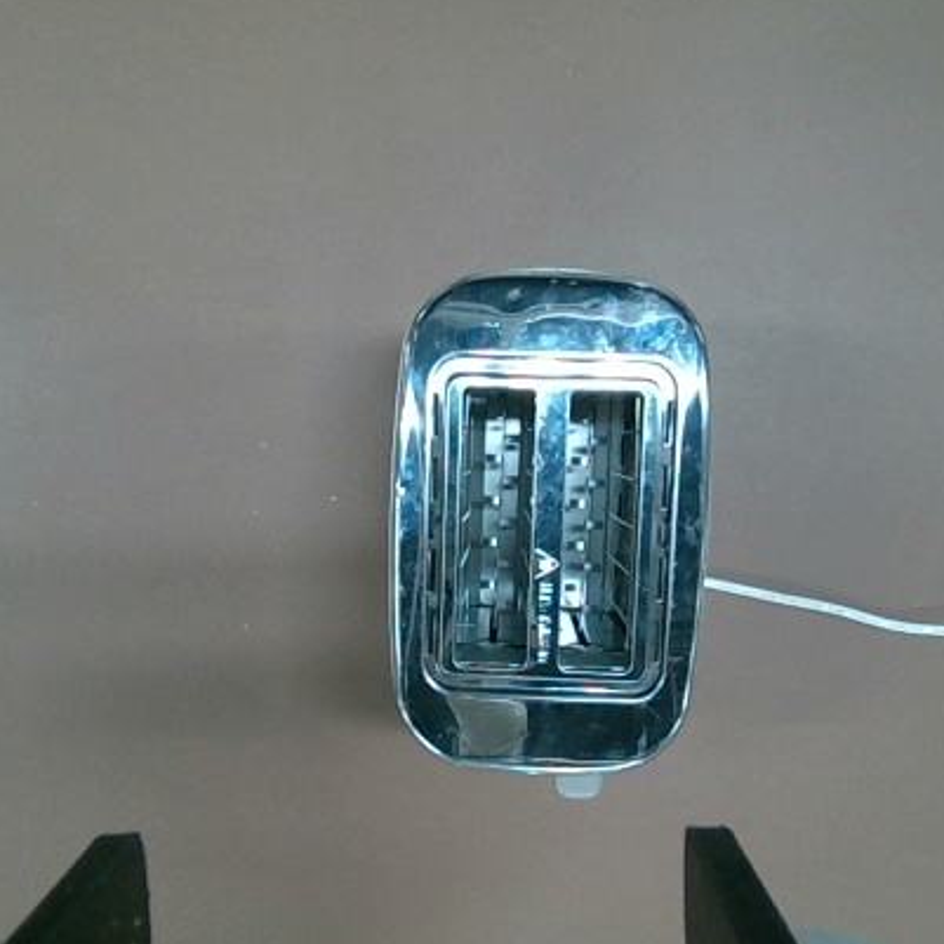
<question>how much further forward from the fingertips to the toaster seen at (x=556, y=559)
(in centimetres)</question>
<answer>28.8</answer>
<question>Determine if the toaster seen at (x=556, y=559) is positioned left of the end effector. (Y/N)</question>
<answer>N.</answer>
